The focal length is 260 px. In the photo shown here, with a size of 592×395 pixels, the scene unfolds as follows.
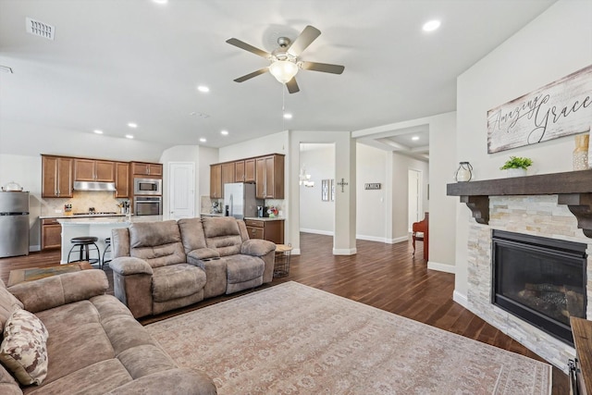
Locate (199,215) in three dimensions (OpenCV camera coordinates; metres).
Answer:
(-2.90, 0.53, 7.82)

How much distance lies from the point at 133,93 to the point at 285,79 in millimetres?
2767

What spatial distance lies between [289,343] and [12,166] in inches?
312

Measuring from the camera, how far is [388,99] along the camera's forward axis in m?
4.02

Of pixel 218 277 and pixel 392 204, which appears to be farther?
pixel 392 204

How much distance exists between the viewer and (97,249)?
486cm

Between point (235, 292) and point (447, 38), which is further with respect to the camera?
point (235, 292)

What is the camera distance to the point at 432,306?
317cm

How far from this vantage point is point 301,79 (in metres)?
3.38

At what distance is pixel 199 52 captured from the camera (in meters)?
2.78

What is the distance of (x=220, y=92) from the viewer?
383 cm

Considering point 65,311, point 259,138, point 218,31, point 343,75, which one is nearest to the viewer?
point 65,311

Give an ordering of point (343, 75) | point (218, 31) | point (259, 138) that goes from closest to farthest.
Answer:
point (218, 31)
point (343, 75)
point (259, 138)

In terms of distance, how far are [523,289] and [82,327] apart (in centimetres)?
369

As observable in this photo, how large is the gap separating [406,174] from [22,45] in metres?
8.13

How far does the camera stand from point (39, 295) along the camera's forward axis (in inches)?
77.5

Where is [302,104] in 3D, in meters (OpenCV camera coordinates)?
(0.10, -1.53, 4.26)

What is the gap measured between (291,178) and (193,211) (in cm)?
360

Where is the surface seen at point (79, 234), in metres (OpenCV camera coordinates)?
(-4.06, 0.69, 4.88)

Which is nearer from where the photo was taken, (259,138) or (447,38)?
(447,38)

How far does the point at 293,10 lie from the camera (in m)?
2.15

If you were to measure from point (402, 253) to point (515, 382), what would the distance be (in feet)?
14.4

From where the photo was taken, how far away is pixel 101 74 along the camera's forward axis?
10.8 ft
